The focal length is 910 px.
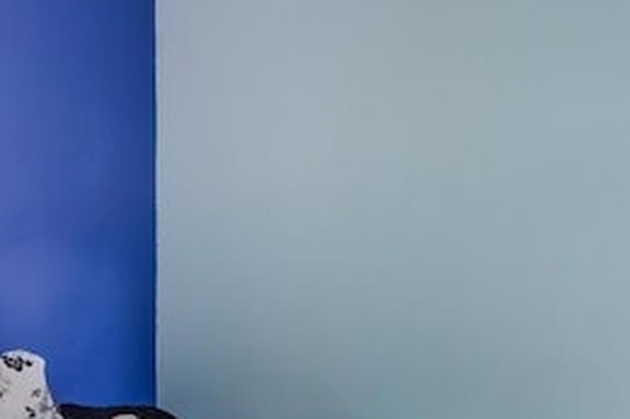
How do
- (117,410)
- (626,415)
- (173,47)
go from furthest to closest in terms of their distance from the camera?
(173,47), (117,410), (626,415)

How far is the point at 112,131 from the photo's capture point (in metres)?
3.93

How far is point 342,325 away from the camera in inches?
141

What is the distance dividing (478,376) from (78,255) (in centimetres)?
170

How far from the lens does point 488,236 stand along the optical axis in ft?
10.6

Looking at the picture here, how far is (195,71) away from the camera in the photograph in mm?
4034

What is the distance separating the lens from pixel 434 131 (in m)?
3.37

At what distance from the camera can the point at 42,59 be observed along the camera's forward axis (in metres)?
3.62

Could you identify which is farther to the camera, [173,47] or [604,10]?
[173,47]

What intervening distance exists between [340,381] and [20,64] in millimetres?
1739

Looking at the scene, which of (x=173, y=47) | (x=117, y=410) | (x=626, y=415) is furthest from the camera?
(x=173, y=47)

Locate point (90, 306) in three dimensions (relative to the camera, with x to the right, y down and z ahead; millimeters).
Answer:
(-945, 412, 3795)

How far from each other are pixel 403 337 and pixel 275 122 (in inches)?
41.2

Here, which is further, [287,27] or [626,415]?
[287,27]

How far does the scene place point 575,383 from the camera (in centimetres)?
304

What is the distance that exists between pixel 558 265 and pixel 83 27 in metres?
2.13

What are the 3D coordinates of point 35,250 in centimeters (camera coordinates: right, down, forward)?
(-110, 17, 357)

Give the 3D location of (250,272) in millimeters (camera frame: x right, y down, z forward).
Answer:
(-272, 271, 3832)

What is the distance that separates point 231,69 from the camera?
3923 mm

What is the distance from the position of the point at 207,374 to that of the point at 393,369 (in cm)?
94

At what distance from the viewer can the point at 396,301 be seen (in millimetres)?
3439

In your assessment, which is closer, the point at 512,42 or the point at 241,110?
the point at 512,42

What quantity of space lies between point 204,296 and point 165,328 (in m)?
0.26
